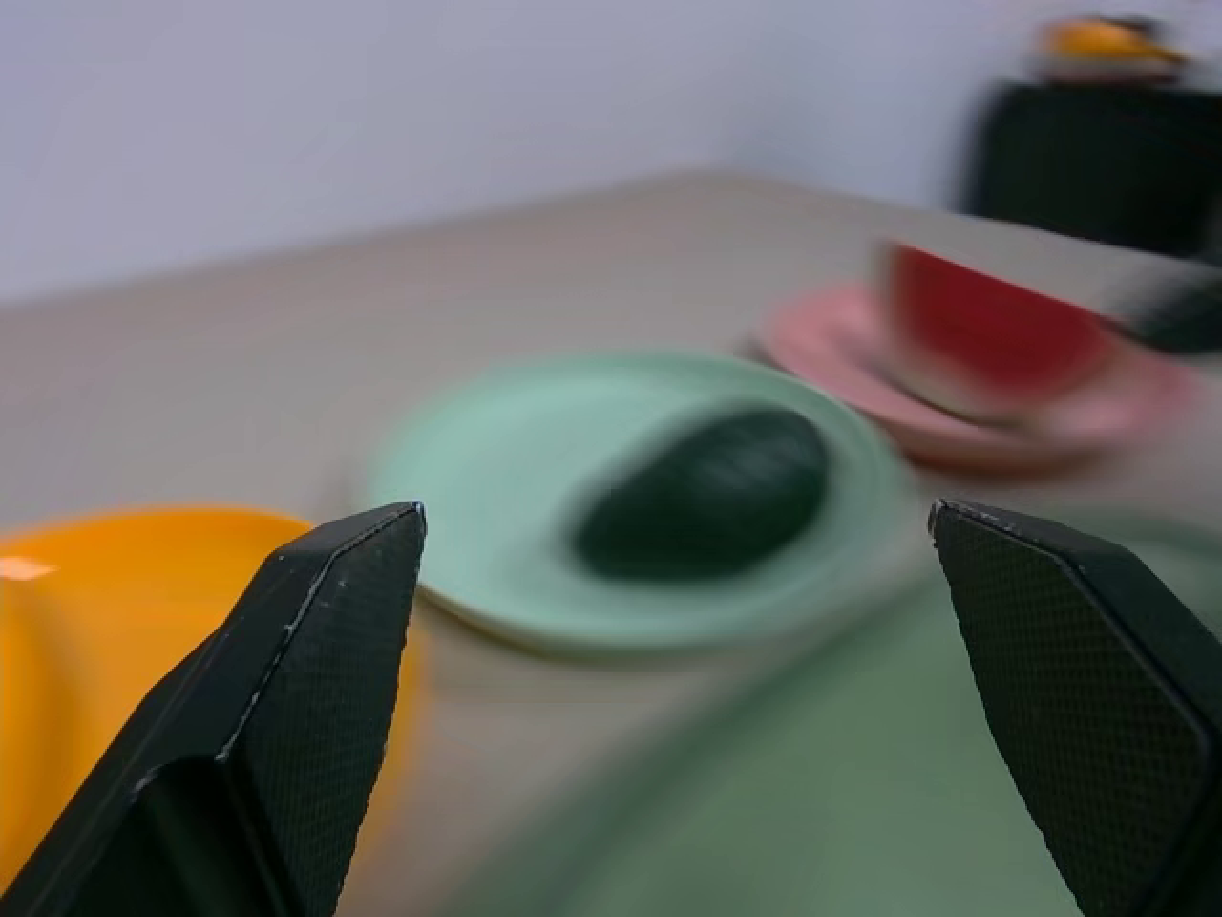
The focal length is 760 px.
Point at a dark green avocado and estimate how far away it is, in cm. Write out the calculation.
Position in the image: (736, 488)
Opposite edges: (604, 576), (818, 433)
Size in pixels = √((818 - 604)² + (576 - 433)²) = 257 px
True size ≈ 8.7 cm
Distance from the camera = focal length · true size / size in pixels = 760 · 8.7 / 257 = 25.7 cm
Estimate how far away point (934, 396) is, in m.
0.349
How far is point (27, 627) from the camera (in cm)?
23.8
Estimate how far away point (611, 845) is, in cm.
17.1
